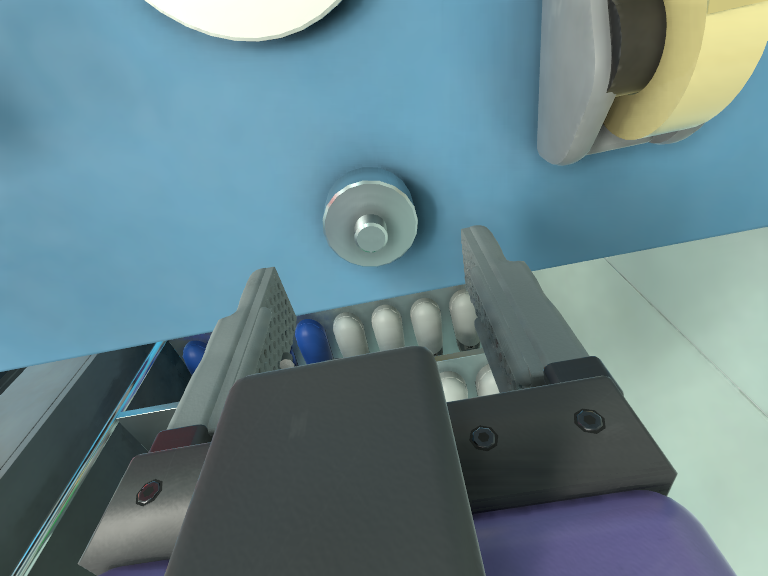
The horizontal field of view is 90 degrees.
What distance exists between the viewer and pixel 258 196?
202 mm

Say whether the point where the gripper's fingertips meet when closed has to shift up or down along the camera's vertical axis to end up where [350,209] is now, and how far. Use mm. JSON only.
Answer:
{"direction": "up", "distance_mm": 33}

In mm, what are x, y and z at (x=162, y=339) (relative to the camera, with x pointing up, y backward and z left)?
(-34, -255, 148)

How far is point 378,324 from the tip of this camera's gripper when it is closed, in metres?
1.00

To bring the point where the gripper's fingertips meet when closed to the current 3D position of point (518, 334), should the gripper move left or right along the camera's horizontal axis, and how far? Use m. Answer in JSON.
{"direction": "right", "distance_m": 0.038}

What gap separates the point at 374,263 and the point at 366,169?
0.05 metres

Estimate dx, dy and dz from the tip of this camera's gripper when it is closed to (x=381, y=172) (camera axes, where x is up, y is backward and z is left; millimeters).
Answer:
(53, -33, -3)

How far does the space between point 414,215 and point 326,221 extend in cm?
4.4

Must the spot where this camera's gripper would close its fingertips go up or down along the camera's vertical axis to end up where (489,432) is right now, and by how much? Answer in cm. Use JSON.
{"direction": "down", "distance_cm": 3.0}

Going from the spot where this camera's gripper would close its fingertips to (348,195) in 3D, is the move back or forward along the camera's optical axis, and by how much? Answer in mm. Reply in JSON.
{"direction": "forward", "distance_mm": 23}

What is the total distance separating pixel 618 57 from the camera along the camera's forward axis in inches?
4.95

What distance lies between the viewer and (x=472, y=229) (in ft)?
0.47

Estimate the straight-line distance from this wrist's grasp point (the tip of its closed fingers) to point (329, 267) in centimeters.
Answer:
7.7

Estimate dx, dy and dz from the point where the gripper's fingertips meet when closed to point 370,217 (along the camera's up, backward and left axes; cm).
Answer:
(2.9, -2.5, 0.2)

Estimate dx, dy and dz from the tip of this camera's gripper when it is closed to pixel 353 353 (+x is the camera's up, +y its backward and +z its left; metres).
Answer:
(-0.207, -1.026, 0.090)

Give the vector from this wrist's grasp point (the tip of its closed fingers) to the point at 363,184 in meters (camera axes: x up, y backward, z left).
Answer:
(0.043, -0.021, 0.005)

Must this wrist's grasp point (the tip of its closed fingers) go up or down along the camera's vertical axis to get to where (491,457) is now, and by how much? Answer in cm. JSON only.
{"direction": "down", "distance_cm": 3.3}

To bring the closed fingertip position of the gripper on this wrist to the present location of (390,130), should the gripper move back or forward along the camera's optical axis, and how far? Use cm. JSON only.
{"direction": "forward", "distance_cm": 2.9}

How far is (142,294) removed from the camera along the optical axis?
9.20 inches
